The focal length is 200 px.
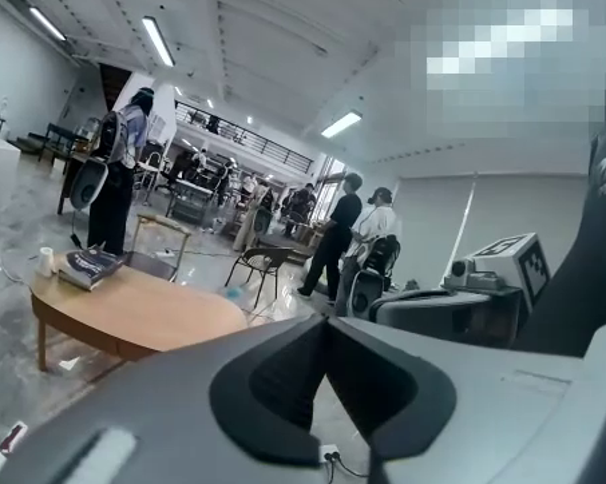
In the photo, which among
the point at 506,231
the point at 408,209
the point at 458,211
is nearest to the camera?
the point at 506,231

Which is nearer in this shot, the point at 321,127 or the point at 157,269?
the point at 157,269

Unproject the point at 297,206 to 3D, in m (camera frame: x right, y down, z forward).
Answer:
(-0.138, -0.865, 4.883)

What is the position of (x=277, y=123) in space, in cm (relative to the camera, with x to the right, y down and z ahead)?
(-61.9, -265.7, 409.7)

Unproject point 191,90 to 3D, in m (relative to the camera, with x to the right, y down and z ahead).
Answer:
(-2.440, -3.114, 3.320)

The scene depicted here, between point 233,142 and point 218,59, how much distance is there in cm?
247.0

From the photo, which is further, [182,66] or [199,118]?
[199,118]

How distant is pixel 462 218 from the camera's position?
249.3 centimetres

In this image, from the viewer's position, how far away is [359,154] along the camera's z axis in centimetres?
454.1

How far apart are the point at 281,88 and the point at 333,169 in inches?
101.71

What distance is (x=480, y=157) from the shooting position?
7.060 feet

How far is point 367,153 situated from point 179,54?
173.07 inches

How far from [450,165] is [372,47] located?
89.79 inches

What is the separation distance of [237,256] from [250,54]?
317.6 centimetres

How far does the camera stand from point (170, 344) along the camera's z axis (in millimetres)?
653

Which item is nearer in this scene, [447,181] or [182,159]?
[447,181]

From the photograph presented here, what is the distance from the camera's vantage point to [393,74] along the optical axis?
5.508 feet

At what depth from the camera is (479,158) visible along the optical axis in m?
2.177

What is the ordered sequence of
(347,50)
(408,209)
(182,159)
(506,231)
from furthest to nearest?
(182,159) → (408,209) → (506,231) → (347,50)

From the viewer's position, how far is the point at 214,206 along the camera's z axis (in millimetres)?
4338

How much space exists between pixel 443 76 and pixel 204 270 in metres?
3.483

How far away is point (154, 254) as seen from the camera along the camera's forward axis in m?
2.118

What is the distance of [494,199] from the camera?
2064 millimetres
